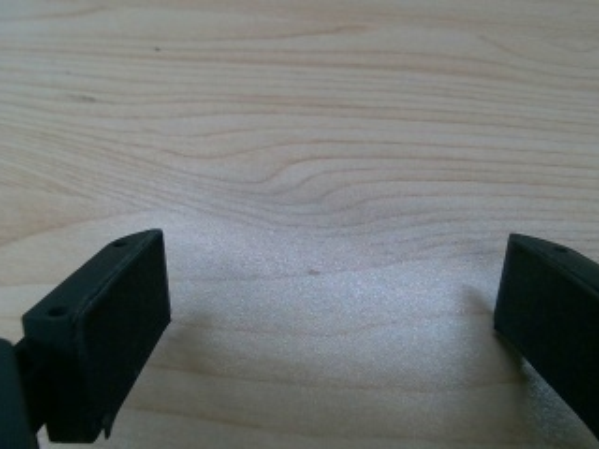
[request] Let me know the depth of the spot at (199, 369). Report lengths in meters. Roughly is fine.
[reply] 0.10
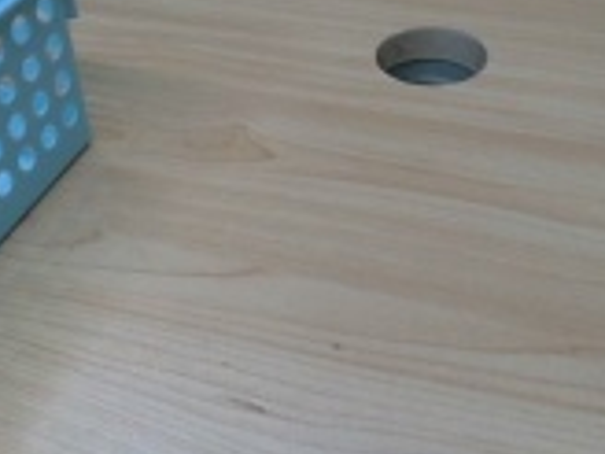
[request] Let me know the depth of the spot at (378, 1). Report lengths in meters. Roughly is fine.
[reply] 0.41
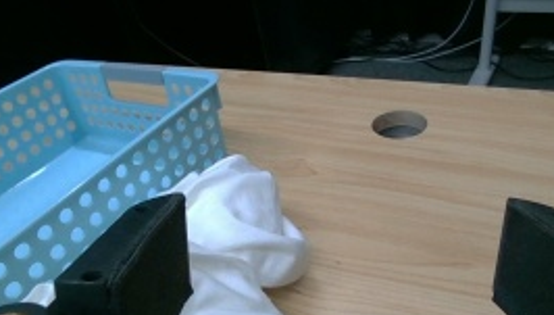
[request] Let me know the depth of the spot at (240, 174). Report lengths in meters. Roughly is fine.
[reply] 0.28
